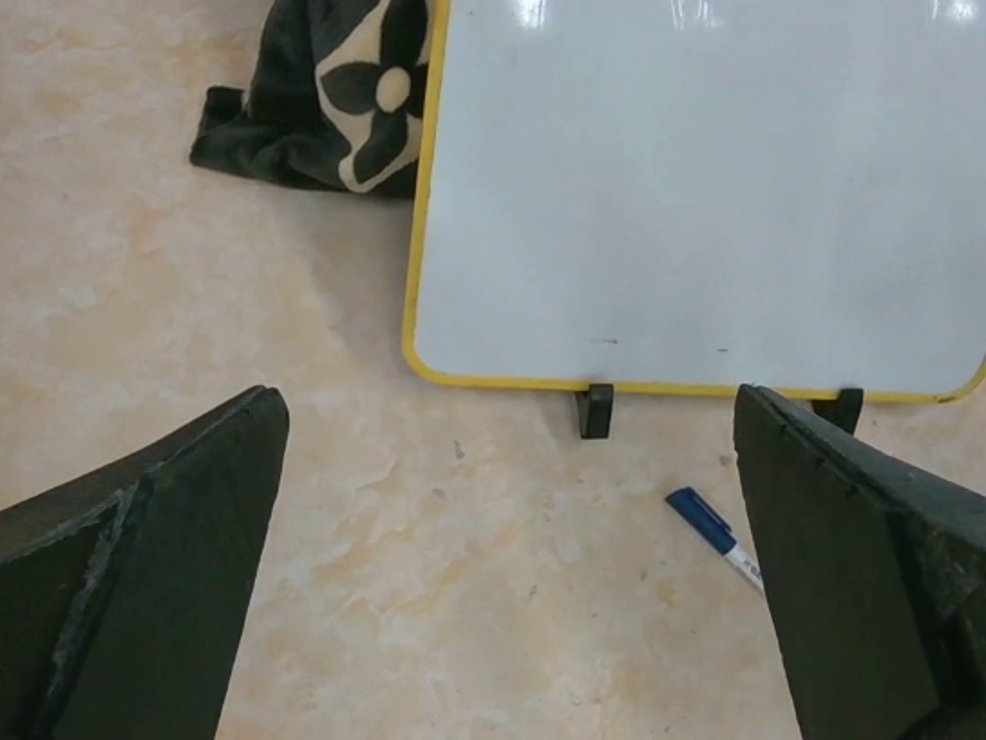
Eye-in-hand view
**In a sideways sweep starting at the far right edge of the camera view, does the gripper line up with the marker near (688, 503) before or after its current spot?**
before

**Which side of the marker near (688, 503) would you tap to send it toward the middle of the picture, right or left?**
right

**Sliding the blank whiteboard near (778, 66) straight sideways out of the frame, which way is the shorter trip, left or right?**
right

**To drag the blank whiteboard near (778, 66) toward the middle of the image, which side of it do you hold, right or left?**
left

